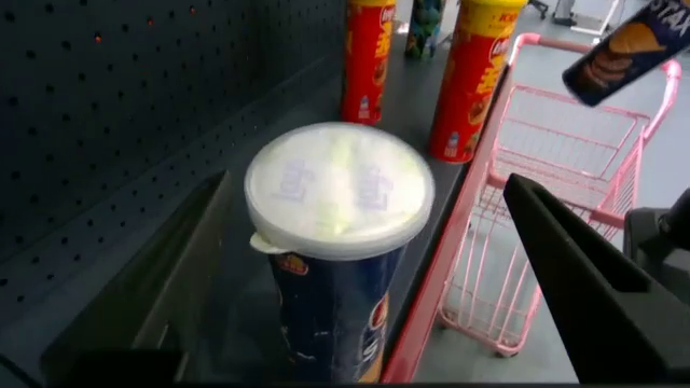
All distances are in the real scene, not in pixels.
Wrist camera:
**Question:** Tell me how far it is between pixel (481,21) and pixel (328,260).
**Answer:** Roughly 37.8 cm

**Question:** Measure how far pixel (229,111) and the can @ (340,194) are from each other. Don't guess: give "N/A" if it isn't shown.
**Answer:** Roughly 39.3 cm

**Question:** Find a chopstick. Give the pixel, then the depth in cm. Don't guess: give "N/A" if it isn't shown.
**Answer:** N/A

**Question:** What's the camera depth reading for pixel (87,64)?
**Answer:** Roughly 30.2 cm

